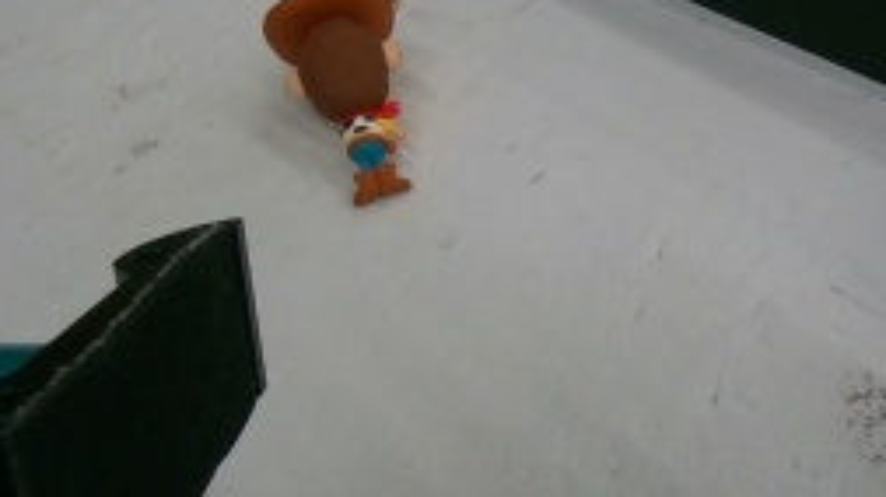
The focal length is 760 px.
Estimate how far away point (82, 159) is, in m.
0.238
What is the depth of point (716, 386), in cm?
16.8
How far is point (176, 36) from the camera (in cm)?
27.7
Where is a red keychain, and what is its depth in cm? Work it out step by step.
Position in the image: (327, 29)
Opposite edges: (264, 26), (393, 19)
Size in pixels = sqrt((393 - 264)**2 + (26 - 19)**2) = 129 px
True size ~ 3.8 cm
Distance from the camera = focal length * true size / size in pixels = 760 * 3.8 / 129 = 22.4 cm
